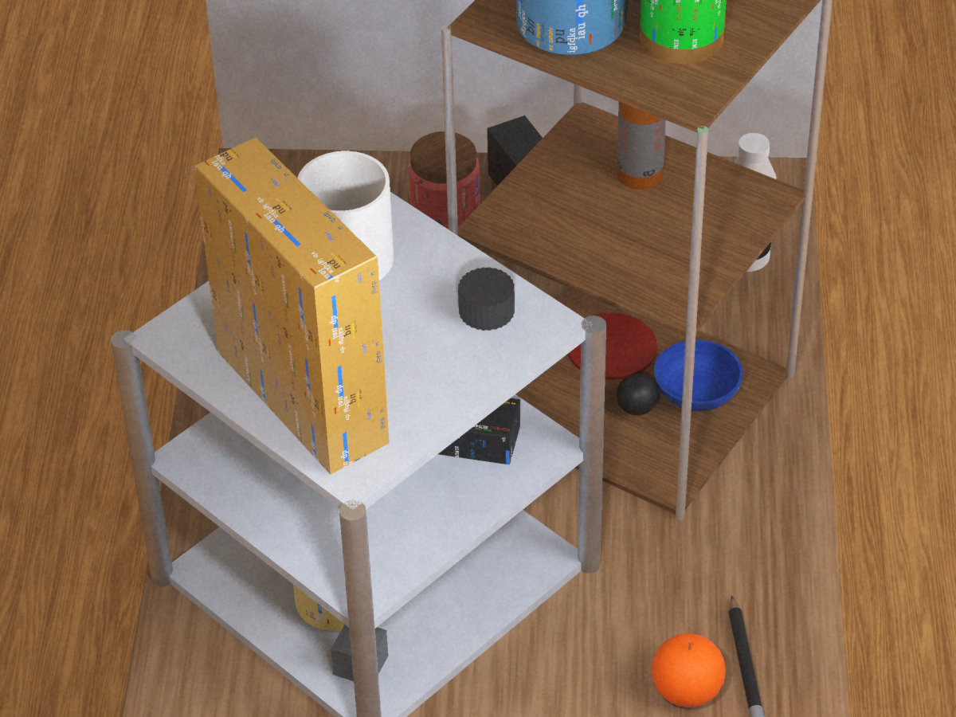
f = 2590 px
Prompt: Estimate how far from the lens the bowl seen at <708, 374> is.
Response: 2.51 m.

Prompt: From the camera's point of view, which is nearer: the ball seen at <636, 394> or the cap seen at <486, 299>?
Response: Looks like the cap.

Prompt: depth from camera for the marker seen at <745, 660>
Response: I'd say 2.26 m.

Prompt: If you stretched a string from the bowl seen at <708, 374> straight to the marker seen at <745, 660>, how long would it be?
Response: Looks like 0.35 m.

